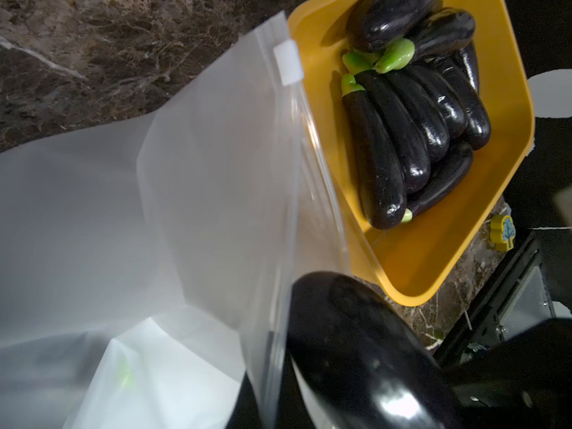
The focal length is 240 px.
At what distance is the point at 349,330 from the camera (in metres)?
0.072

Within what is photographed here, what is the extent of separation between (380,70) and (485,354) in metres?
0.240

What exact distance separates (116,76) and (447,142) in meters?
0.341

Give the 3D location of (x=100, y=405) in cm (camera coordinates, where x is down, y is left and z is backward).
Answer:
(11.9, 12.4, -15.2)

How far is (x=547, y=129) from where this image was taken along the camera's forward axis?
440mm

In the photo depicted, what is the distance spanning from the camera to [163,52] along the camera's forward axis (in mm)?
185

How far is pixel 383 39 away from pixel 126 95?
228mm

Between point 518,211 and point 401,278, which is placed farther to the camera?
point 518,211

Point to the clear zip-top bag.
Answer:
[206,167]

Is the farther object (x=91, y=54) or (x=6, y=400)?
(x=91, y=54)

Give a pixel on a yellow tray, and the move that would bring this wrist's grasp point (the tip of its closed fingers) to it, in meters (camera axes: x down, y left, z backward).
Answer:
(514, 111), offset (-0.182, -0.323, -0.262)

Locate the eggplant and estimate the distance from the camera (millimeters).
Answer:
(355, 353), 69 millimeters

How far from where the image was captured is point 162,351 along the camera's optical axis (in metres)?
0.171

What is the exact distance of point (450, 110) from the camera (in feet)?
1.006

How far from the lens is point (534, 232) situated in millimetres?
515

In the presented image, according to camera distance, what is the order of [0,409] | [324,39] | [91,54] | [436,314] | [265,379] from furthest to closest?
1. [436,314]
2. [324,39]
3. [91,54]
4. [0,409]
5. [265,379]

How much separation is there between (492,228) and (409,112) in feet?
0.972

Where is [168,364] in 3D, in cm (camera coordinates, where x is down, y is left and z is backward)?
(10.3, 8.7, -17.2)

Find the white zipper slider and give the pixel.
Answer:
(286, 63)

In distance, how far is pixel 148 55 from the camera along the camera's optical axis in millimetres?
179

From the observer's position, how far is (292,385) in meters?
0.072
